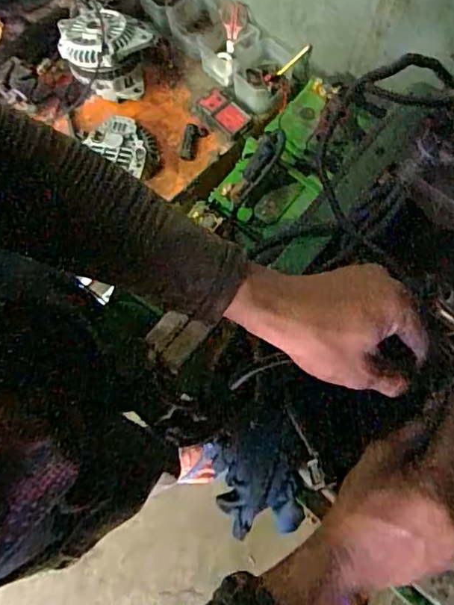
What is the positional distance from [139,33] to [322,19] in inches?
13.31

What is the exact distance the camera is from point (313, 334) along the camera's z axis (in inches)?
14.36

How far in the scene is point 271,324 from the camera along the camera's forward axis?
370mm

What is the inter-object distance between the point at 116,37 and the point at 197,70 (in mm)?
177

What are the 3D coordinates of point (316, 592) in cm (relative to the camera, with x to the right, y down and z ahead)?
(5.8, 17.0, 38.2)

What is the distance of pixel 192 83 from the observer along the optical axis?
101.3 cm

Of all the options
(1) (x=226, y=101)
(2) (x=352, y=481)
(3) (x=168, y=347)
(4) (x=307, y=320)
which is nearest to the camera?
(4) (x=307, y=320)

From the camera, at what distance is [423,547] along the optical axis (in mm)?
369

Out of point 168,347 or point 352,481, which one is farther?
point 168,347

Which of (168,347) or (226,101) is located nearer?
(168,347)

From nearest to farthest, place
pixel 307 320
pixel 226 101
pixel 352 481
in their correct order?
1. pixel 307 320
2. pixel 352 481
3. pixel 226 101

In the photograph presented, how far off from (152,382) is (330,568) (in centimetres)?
30.6

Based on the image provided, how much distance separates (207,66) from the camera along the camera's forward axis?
99.7 cm

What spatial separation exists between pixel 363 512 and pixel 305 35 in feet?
2.534

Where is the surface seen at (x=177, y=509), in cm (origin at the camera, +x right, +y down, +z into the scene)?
(-10.9, 45.5, 143.6)

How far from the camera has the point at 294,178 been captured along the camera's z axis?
833mm

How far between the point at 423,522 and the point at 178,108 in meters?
0.859

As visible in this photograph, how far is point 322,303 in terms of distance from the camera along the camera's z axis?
366 mm

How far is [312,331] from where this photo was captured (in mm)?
365

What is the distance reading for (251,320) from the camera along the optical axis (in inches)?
14.65

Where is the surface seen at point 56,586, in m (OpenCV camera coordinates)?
(-0.371, 0.595, 1.415)

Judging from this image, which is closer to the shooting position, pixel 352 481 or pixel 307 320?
pixel 307 320

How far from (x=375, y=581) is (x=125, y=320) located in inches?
14.63
